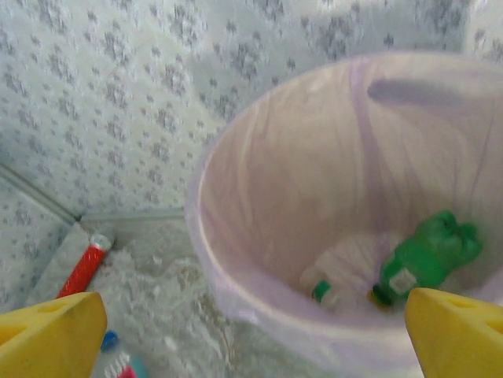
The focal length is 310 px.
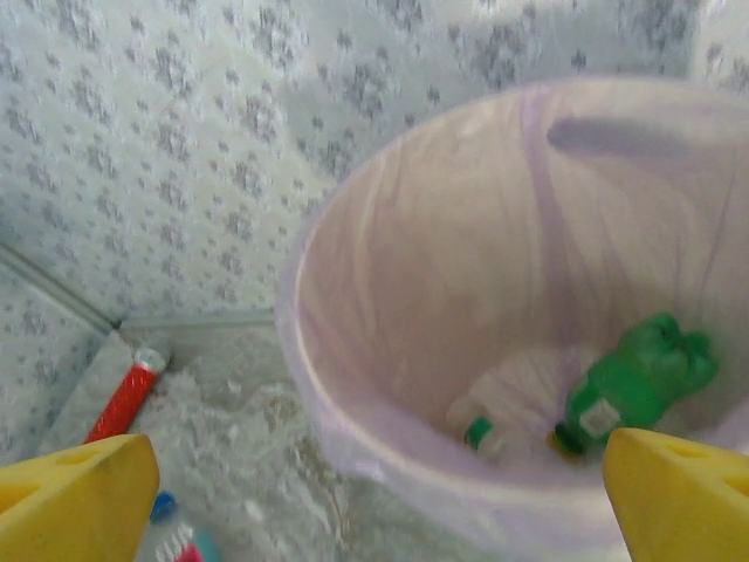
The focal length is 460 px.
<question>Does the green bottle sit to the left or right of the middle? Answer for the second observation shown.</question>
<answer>right</answer>
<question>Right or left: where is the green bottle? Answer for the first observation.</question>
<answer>right</answer>
